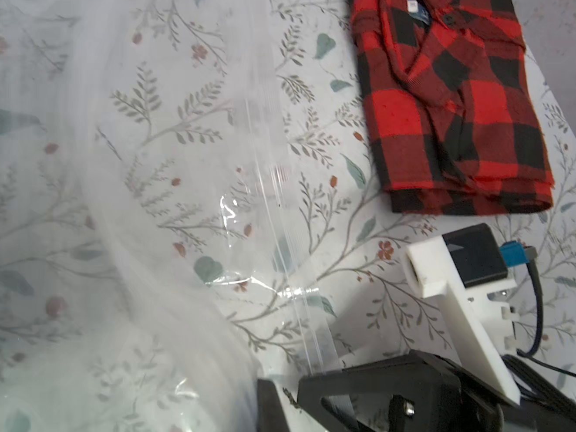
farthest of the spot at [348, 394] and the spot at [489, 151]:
The spot at [489, 151]
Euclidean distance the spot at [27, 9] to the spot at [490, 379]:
359 millimeters
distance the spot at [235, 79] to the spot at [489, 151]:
230 millimeters
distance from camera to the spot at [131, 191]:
189 millimeters
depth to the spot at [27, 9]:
197 millimeters
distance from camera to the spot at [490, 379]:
152 millimeters
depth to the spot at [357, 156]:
253 millimeters
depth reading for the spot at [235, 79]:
235 millimeters
